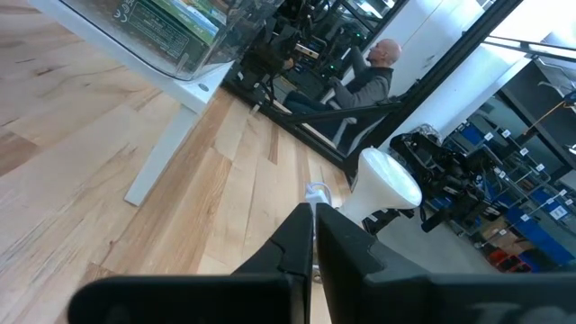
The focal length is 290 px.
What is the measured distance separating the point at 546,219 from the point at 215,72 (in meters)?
4.46

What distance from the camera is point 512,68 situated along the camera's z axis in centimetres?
331.4

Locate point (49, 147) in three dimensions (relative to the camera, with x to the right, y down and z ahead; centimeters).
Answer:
(-23.1, -1.7, 27.8)

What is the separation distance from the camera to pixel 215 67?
301mm

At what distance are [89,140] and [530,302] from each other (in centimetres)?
37.6

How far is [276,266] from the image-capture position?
0.201ft

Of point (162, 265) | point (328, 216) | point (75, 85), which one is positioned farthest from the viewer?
point (75, 85)

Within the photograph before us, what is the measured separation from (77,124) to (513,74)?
4196 mm

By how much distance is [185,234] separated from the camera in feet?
1.01

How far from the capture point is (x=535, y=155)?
11.237ft

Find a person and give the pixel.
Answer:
[371,76]

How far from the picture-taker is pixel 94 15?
0.670ft

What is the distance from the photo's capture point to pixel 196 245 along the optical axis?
30.6 cm

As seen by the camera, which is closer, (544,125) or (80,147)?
(80,147)

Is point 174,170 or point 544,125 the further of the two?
point 544,125

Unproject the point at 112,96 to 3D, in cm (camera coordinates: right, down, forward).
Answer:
(-24.3, -9.4, 39.7)

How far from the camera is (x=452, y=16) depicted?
348.7 cm

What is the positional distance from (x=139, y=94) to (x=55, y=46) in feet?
0.39
